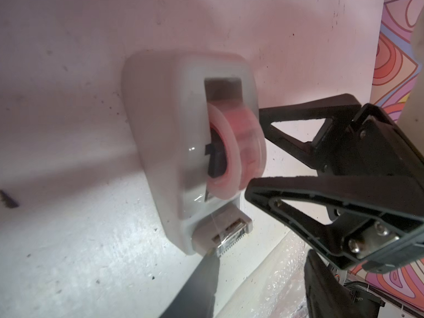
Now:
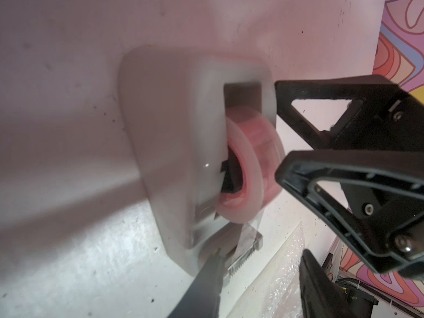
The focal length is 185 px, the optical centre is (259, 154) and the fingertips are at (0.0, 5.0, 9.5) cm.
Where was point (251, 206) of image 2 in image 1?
[233, 185]
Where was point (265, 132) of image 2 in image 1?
[248, 122]
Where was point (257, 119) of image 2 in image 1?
[240, 109]
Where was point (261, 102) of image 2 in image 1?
[242, 95]
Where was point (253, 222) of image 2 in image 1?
[240, 205]
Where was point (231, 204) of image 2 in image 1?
[216, 184]
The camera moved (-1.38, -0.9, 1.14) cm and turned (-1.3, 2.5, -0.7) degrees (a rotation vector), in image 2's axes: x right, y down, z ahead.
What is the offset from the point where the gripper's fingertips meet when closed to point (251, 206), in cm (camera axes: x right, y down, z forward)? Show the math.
In image 1: (233, 185)
Lens distortion: small
Without the rotation = (233, 185) rotated by (1.3, -2.5, 0.7) degrees = (224, 181)
Disparity in x = 224 - 251 = -27 px
Pixels from centre = 224 - 259 = -35 px
Depth = (focal length * move right - pixels from centre * move ahead) / disparity = (185 * (-1.38) - (-35) * 1.14) / (-27) = (-255.3 - (-39.9)) / (-27) = -215.4 / (-27) = 8.0 cm
Right of the camera = (x - centre x) * depth / focal length = (251 - 259) * 8.0 / 185 = -0.3 cm
Down from the camera = (y - centre y) * depth / focal length = (206 - 154) * 8.0 / 185 = 2.2 cm
Offset = (right, down, depth) - fingertips = (-0.3, 2.2, 8.0) - (0.0, 5.0, 9.5) = (-0.3, -2.8, -1.5) cm
Between the fingers? no
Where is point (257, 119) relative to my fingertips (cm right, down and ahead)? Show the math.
In image 1: (240, 109)
Lens distortion: small
Without the rotation = (240, 109) rotated by (1.3, -2.5, 0.7) degrees = (232, 104)
Disparity in x = 232 - 257 = -25 px
Pixels from centre = 232 - 259 = -27 px
Depth = (focal length * move right - pixels from centre * move ahead) / disparity = (185 * (-1.38) - (-27) * 1.14) / (-25) = (-255.3 - (-30.78)) / (-25) = -224.52 / (-25) = 9.0 cm
Right of the camera = (x - centre x) * depth / focal length = (257 - 259) * 9.0 / 185 = -0.1 cm
Down from the camera = (y - centre y) * depth / focal length = (119 - 154) * 9.0 / 185 = -1.7 cm
Offset = (right, down, depth) - fingertips = (-0.1, -1.7, 9.0) - (0.0, 5.0, 9.5) = (-0.1, -6.7, -0.5) cm
Between the fingers? no
